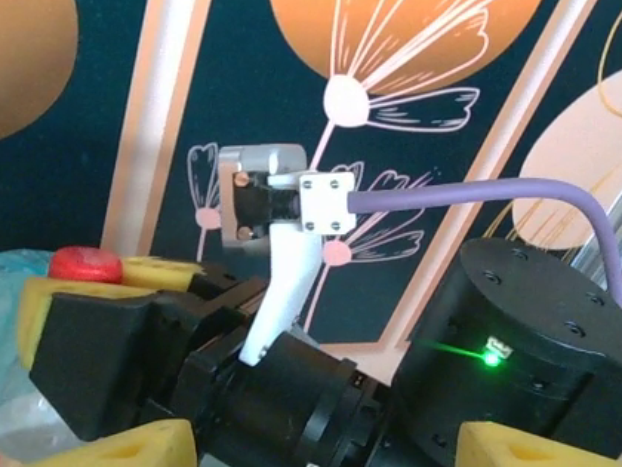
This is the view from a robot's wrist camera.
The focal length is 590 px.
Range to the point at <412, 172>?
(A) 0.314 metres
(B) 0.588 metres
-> (B)
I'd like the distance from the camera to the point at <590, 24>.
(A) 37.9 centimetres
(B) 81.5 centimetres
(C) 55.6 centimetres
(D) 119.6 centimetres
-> (C)
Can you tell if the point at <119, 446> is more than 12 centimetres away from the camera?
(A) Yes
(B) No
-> (B)
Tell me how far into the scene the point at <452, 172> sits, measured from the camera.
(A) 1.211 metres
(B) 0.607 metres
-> (B)
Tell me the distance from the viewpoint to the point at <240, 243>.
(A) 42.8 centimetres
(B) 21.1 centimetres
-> (B)
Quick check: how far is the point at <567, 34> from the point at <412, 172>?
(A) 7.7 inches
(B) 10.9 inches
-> (A)
